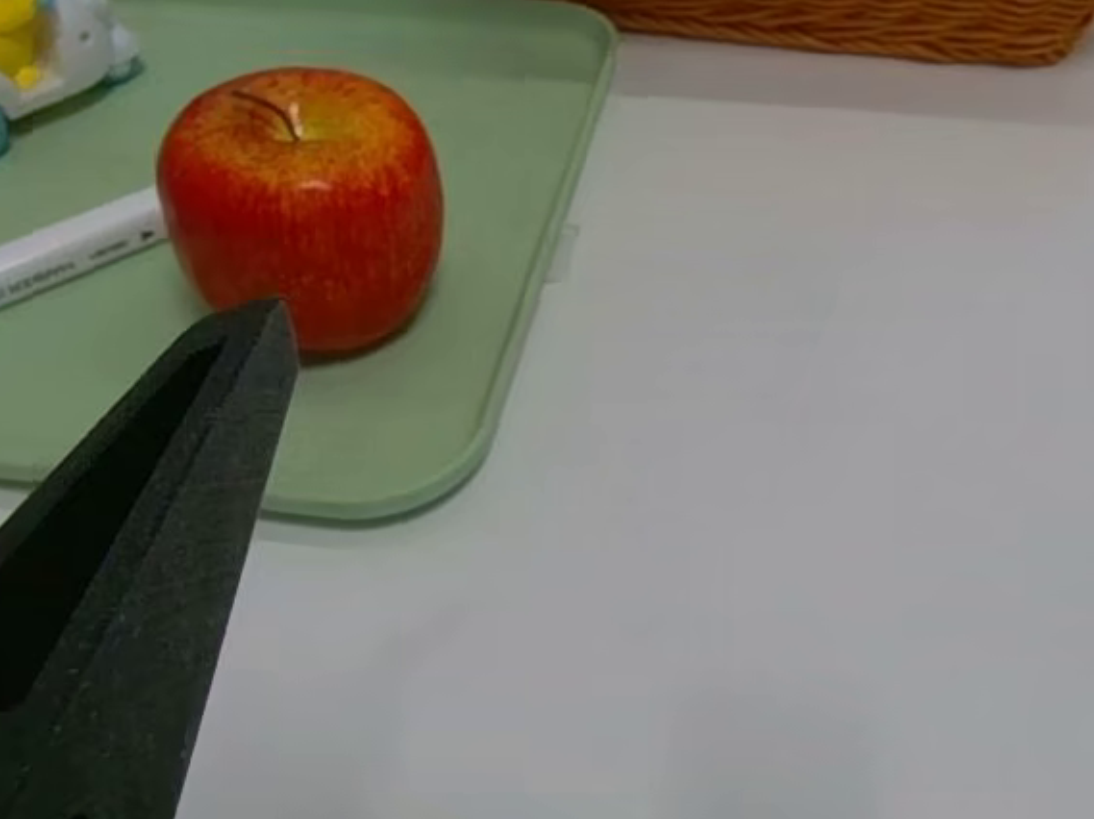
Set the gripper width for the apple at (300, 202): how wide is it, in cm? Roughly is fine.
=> Approx. 7 centimeters.
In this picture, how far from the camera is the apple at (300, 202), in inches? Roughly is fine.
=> Approx. 13 inches.
